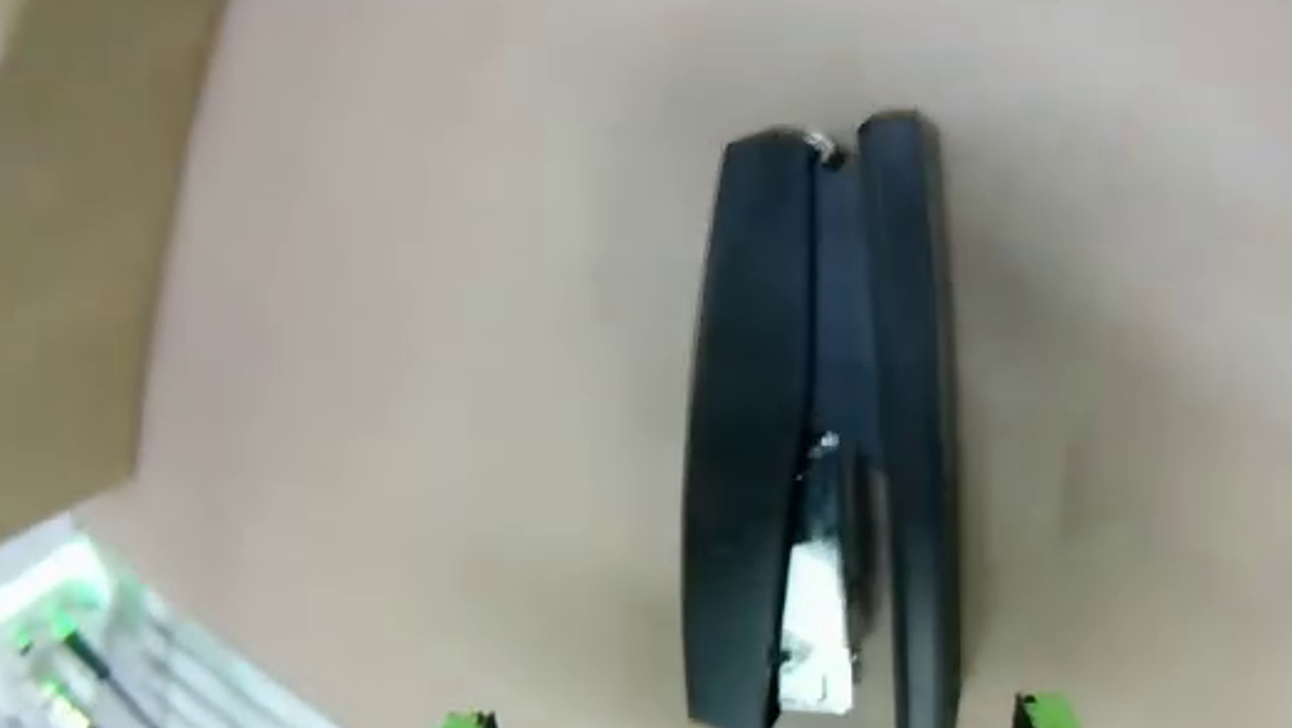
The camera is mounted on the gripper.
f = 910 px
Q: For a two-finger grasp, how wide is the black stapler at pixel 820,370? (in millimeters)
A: 46 millimeters
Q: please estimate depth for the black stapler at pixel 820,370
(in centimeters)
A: 14.7 centimeters
